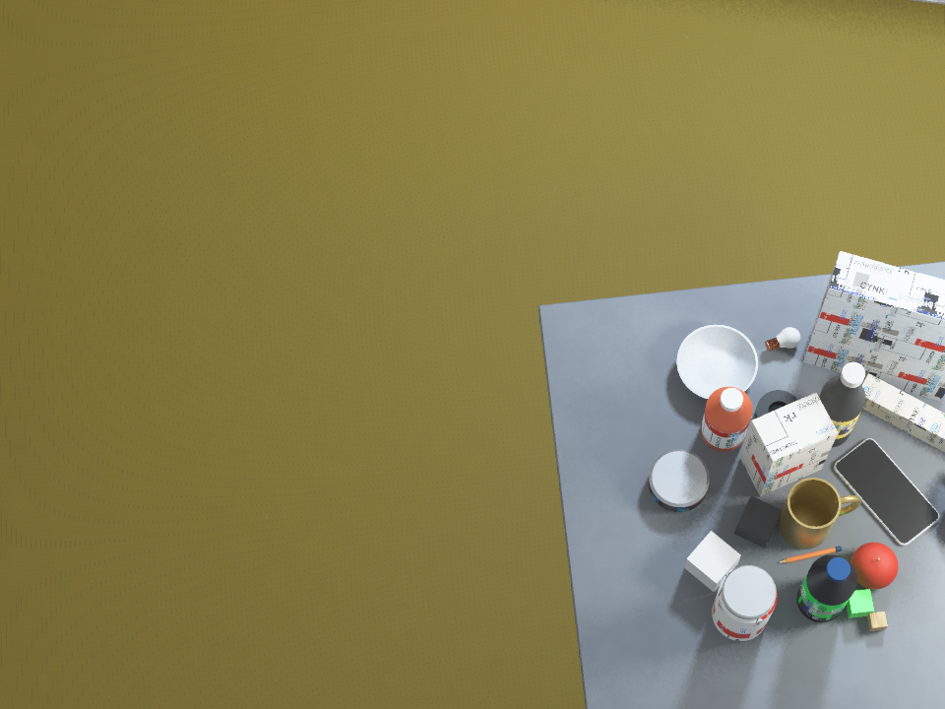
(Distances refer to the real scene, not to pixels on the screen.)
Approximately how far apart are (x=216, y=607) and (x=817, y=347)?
134.8 centimetres

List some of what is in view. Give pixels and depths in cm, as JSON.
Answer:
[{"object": "block", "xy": [877, 621], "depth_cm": 244.6}, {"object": "bowl", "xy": [717, 359], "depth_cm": 260.8}]

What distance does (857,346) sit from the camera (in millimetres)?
2485

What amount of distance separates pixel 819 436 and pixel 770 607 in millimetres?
237

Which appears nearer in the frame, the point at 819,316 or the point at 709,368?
the point at 819,316

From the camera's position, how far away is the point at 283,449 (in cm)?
344.2

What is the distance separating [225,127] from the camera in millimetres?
3692

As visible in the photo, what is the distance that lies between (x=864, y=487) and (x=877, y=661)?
0.244 meters

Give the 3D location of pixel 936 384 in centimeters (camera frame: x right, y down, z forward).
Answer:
(65.3, 4.2, 252.0)

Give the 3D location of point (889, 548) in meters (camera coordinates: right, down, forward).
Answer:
(0.571, 0.266, 2.455)

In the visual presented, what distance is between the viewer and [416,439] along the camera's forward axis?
343.6cm

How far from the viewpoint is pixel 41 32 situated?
12.447 feet

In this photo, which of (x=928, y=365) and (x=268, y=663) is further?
(x=268, y=663)

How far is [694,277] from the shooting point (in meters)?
3.524

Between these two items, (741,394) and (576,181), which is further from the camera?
(576,181)

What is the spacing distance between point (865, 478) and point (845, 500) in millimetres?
115

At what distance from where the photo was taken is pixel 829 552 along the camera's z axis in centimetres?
249.9

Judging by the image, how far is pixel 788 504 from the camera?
95.16 inches
